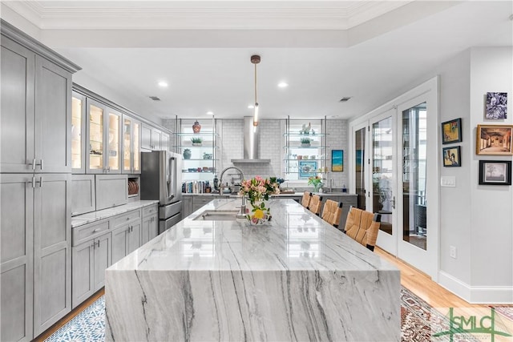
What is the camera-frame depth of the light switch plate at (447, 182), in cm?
303.9
